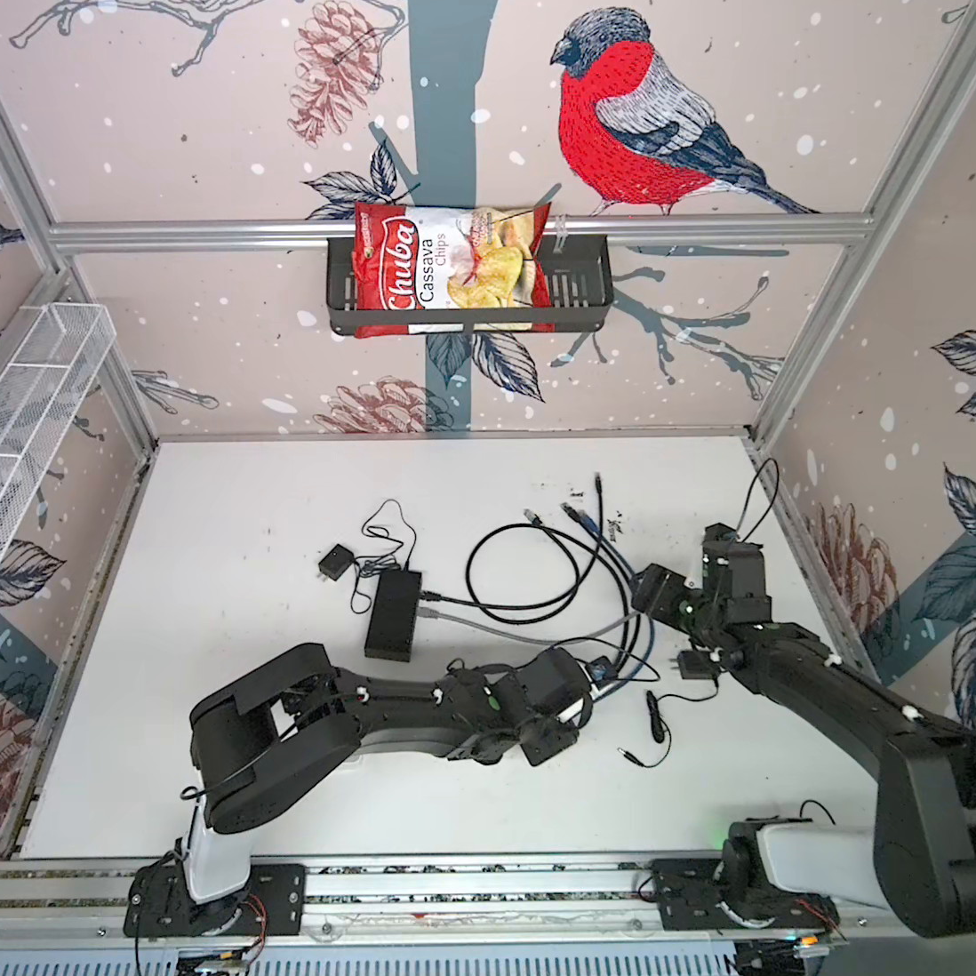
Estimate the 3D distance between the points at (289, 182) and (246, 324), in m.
0.27
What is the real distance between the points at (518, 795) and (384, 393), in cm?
73.3
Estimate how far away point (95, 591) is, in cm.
108.4
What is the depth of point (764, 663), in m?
0.63
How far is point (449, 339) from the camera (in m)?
1.15
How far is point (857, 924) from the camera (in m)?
0.73
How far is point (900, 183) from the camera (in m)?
0.90
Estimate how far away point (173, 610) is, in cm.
100.5
